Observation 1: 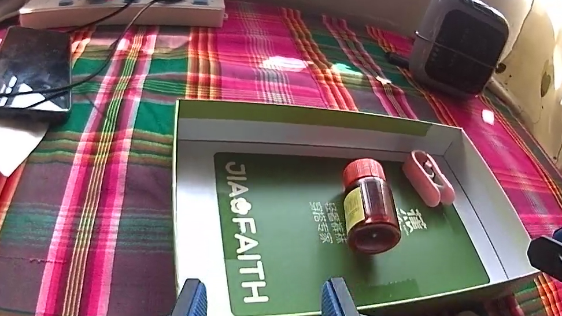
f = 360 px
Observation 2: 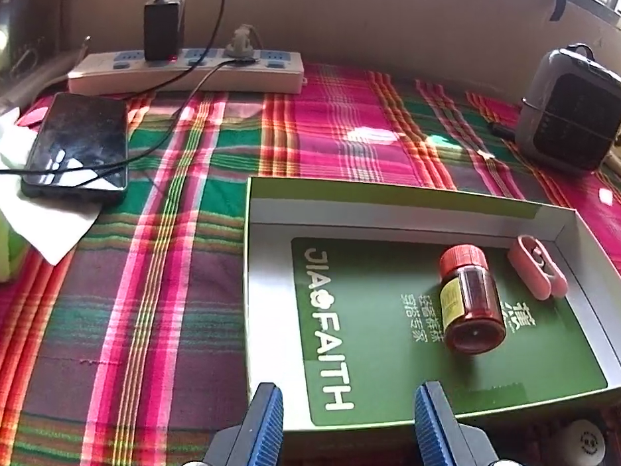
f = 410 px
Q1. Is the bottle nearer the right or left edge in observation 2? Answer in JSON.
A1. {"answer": "right"}

